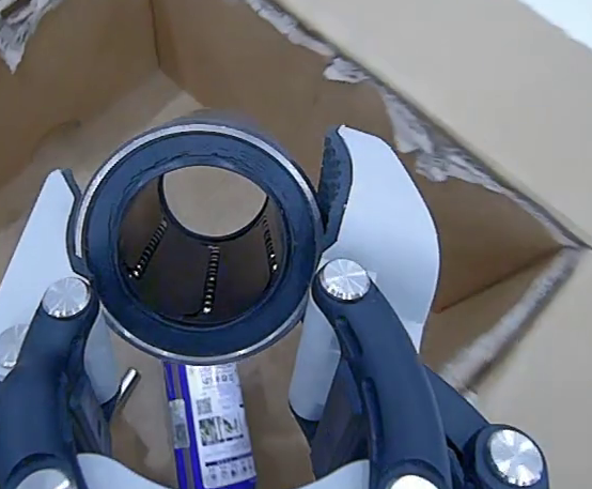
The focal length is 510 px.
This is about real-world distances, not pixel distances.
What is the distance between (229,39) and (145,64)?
11.2cm

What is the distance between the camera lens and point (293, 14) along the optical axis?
0.259 meters

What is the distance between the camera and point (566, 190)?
245 mm

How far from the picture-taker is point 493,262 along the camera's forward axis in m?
0.285

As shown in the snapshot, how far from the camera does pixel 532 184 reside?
0.243 metres

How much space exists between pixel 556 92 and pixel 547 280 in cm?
10.0

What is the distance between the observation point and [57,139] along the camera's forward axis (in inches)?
14.40

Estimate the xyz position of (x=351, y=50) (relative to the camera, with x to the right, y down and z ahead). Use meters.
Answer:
(0.025, -0.094, 0.254)

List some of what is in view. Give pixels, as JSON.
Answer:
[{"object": "blue printed can", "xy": [209, 422]}]

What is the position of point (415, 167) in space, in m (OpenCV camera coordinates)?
(0.057, -0.036, 0.267)

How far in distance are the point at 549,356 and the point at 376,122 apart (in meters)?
0.132

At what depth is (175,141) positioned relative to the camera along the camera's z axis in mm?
113

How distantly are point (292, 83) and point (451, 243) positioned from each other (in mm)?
128

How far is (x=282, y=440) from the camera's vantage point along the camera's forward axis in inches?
13.45

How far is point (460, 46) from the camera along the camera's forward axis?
266 mm
